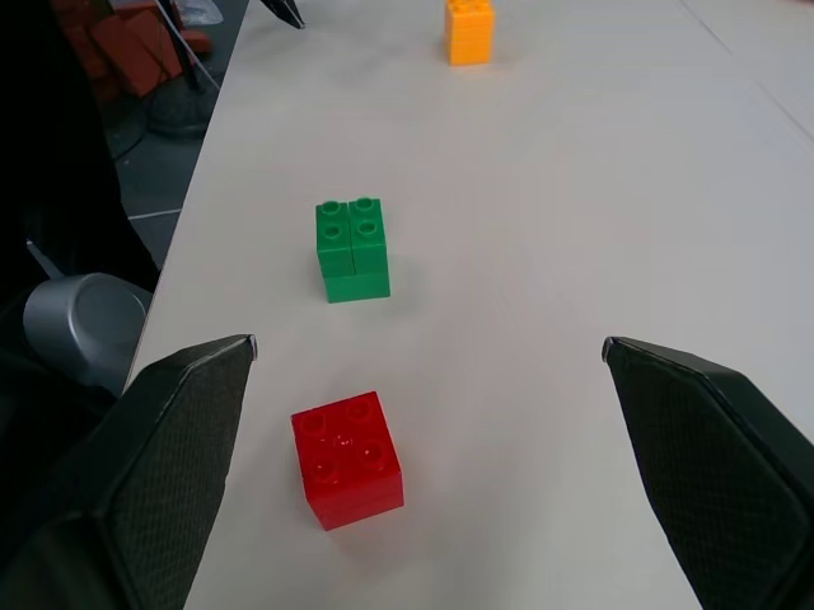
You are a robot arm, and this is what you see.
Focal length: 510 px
How wide is the red cube at <349, 463> where the fingers would close on it?
a: 7cm
b: 3cm
c: 5cm
-> b
distance from camera to the red cube at <349, 463>?
a: 15cm
b: 4cm
c: 10cm
d: 7cm
-> a
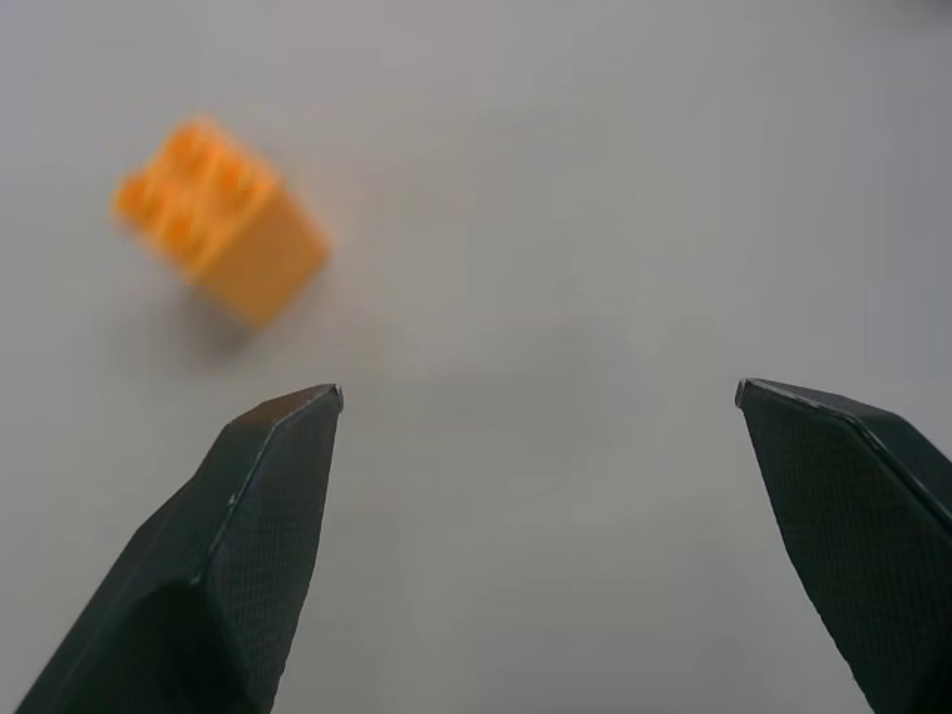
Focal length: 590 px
How wide is the orange-yellow cube where the fingers would close on it?
a: 2cm
b: 3cm
-> b
distance from camera to the orange-yellow cube?
a: 7cm
b: 14cm
-> b
